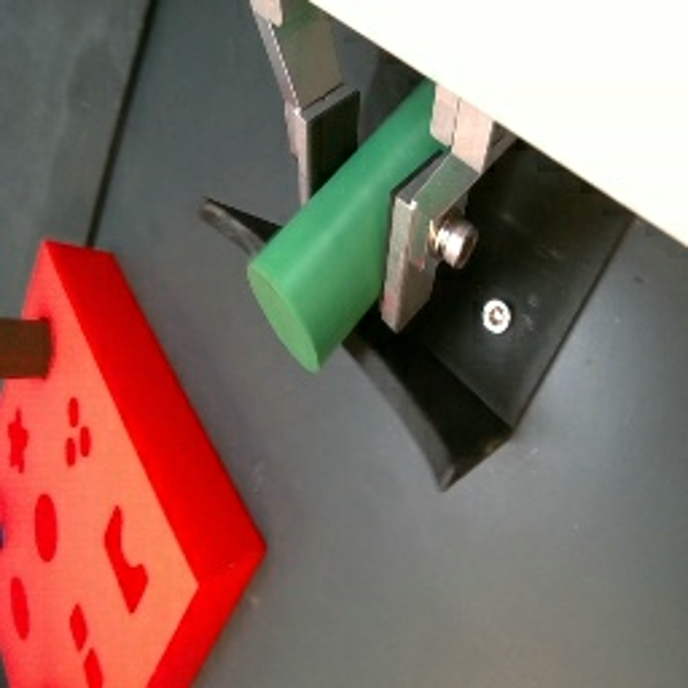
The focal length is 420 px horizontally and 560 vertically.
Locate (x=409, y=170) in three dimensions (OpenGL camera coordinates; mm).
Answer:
(25, 45, -142)

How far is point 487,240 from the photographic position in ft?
0.553

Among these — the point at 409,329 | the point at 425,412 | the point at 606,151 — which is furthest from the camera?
the point at 409,329

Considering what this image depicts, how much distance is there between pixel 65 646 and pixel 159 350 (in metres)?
0.157

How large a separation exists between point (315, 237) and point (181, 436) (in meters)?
0.173

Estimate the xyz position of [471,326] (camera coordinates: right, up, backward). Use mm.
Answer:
(55, 6, -171)

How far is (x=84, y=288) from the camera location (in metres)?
0.293

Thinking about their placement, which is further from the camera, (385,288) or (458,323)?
(458,323)

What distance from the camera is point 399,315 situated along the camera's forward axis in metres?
0.140

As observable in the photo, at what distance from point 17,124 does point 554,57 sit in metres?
0.386

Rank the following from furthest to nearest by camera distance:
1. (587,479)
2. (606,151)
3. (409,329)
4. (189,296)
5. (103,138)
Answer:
1. (103,138)
2. (189,296)
3. (409,329)
4. (587,479)
5. (606,151)

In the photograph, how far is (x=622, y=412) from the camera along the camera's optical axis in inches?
5.85

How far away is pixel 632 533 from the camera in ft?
0.480

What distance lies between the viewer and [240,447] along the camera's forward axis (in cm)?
25.6

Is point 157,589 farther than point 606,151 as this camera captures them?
Yes

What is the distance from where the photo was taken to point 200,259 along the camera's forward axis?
10.98 inches

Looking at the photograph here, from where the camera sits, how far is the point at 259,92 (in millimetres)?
250

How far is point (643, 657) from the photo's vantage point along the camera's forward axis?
0.144 metres

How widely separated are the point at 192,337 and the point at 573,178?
0.750 feet

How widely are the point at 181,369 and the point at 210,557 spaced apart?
0.109 metres

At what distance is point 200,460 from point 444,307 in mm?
162

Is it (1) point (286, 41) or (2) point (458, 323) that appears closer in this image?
(1) point (286, 41)

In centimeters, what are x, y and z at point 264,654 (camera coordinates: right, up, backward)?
(-4.1, -13.4, -24.2)
